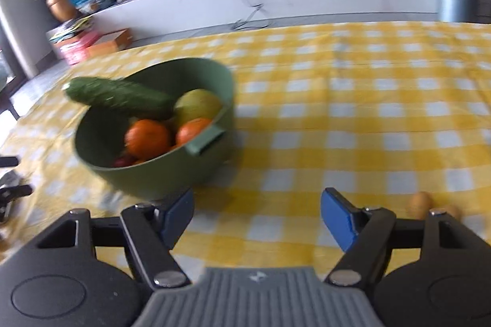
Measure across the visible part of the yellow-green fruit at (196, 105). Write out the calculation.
Real size ≈ 5.2 cm
Edge pixels: (174, 111), (220, 100)
Size in the image = √((220 − 174)² + (111 − 100)²) = 47 px
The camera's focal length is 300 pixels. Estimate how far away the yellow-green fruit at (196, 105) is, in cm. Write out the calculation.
Distance = focal length × real size ÷ size in the image = 300 × 5.2 ÷ 47 = 33.2 cm
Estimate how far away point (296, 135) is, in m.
0.345
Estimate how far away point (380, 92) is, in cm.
37.7
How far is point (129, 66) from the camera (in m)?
0.618
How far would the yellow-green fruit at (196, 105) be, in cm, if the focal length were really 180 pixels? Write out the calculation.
Distance = focal length × real size ÷ size in the image = 180 × 5.2 ÷ 47 = 19.9 cm
